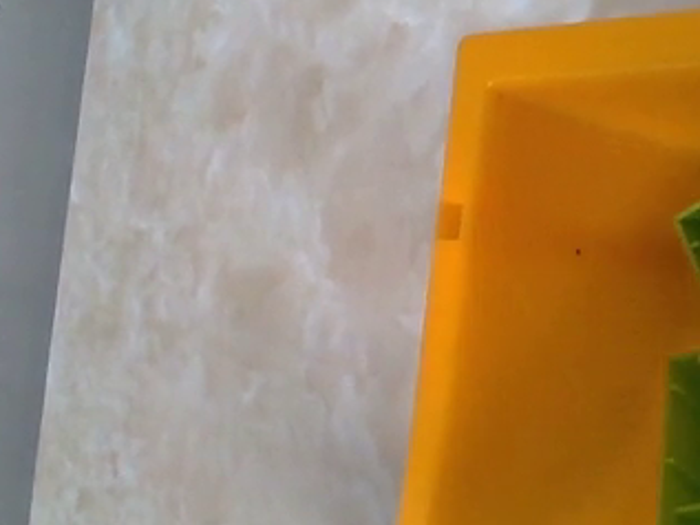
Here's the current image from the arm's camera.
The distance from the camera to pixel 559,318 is 17.3 cm.
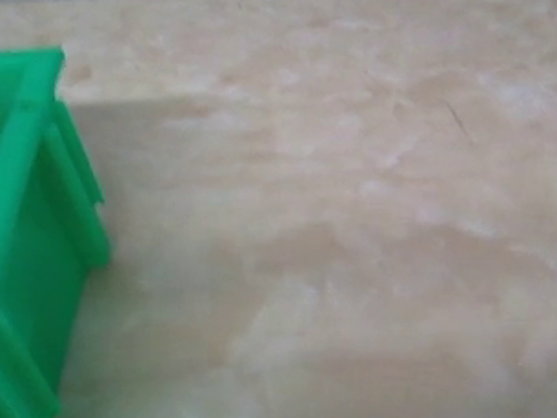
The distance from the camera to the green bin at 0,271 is 19.8 cm.
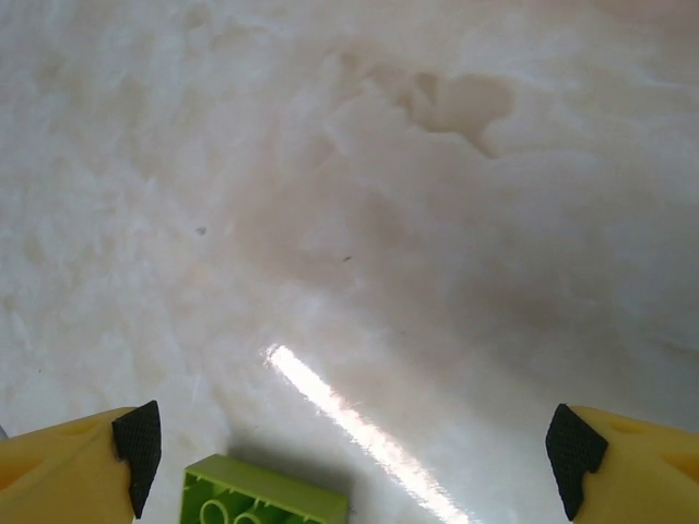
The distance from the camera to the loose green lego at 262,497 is 15.6 cm.
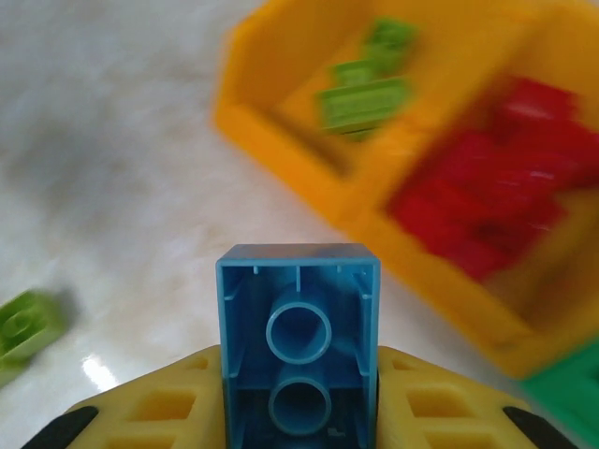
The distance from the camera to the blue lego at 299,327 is 8.8 cm.
